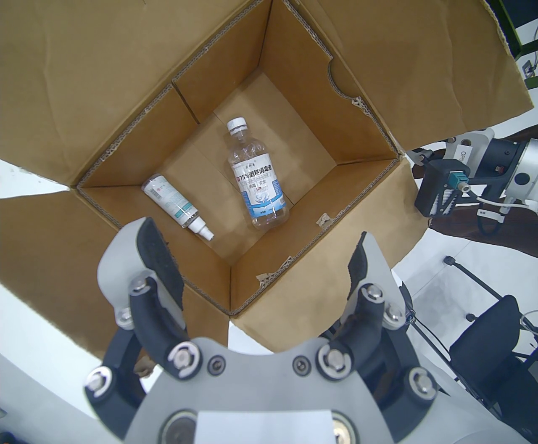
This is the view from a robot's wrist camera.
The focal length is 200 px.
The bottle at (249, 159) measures six centimetres across.
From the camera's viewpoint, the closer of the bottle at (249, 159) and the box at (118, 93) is the box.
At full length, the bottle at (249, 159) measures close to eighteen centimetres.
